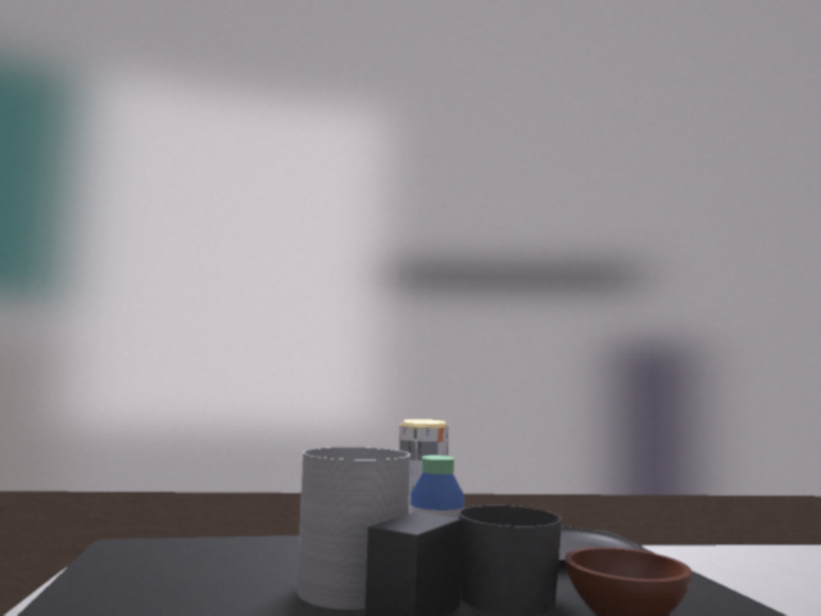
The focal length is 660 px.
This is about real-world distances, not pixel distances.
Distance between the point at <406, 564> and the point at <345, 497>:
7.6 centimeters
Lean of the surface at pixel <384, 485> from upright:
0 degrees
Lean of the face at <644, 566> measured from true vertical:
19 degrees
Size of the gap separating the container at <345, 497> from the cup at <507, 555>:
4.3 centimeters
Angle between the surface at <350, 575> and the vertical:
0 degrees
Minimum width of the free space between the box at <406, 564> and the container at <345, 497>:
0.5 centimeters
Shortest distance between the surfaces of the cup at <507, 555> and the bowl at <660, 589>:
0.6 centimeters
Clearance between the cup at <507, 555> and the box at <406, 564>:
0.6 centimeters
